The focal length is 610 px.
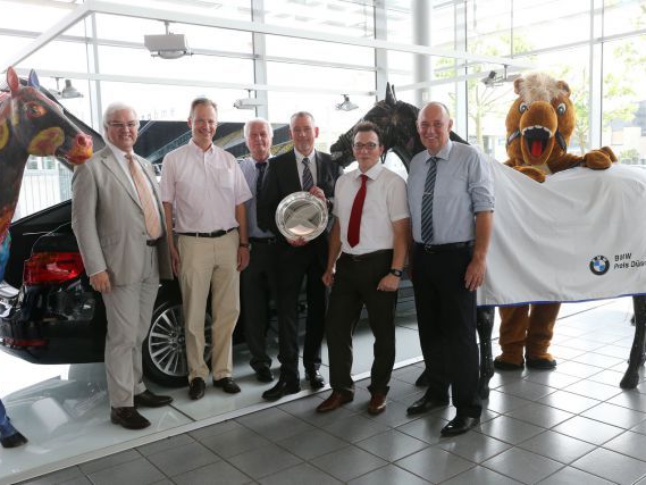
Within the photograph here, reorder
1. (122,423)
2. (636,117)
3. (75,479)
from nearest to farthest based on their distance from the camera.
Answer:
(75,479)
(122,423)
(636,117)

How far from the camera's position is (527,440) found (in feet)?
9.76

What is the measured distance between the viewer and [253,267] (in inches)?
144

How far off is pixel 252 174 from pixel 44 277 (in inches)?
51.8

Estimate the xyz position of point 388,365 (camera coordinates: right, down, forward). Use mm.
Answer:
(352, 657, 3297)

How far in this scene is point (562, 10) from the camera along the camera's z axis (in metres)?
8.85

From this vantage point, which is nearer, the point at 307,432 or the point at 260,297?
the point at 307,432

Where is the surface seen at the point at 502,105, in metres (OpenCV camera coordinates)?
(2.93, -2.25, 10.09)

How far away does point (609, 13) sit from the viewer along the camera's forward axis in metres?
8.30

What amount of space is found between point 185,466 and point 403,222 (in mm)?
1564

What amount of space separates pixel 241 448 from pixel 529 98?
279 cm

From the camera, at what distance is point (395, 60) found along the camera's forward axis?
11.3 meters

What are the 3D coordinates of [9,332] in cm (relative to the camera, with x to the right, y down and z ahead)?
(-167, 48, 324)

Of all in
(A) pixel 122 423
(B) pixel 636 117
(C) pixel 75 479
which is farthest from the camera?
(B) pixel 636 117

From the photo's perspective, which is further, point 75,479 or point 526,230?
point 526,230

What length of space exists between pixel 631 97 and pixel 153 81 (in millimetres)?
6140

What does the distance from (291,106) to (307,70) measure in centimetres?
90

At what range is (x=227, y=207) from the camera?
11.4ft

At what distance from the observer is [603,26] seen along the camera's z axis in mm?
8350

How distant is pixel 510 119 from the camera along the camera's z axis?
4110mm

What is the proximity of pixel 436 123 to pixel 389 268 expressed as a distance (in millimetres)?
767

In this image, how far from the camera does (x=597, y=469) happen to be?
2.66 m
